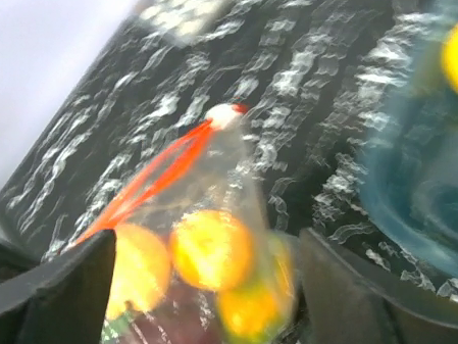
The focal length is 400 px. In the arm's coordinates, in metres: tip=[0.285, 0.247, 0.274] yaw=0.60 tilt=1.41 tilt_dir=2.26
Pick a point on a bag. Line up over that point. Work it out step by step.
Bag: at (203, 288)
Going straight down, the gripper lands at: (355, 335)
Gap right in the picture ≈ -0.086 m
Gap up in the picture ≈ 0.027 m
Picture right, in the arm's axes = (cos(yaw), sin(yaw)) = (cos(0.60), sin(0.60)) = (0.825, 0.565)
Picture up, in the arm's axes = (-sin(yaw), cos(yaw)) = (-0.565, 0.825)
Move = gap right × picture right + gap up × picture up = -0.086 × (0.825, 0.565) + 0.027 × (-0.565, 0.825) = (-0.086, -0.026) m
New position = tip + move = (0.285, 0.247) + (-0.086, -0.026) = (0.199, 0.221) m
Distance to move = √((-0.086)² + (-0.026)²) = 0.090 m
Lined up already (within 0.02 m)? 0.090 ≥ 0.02, so no
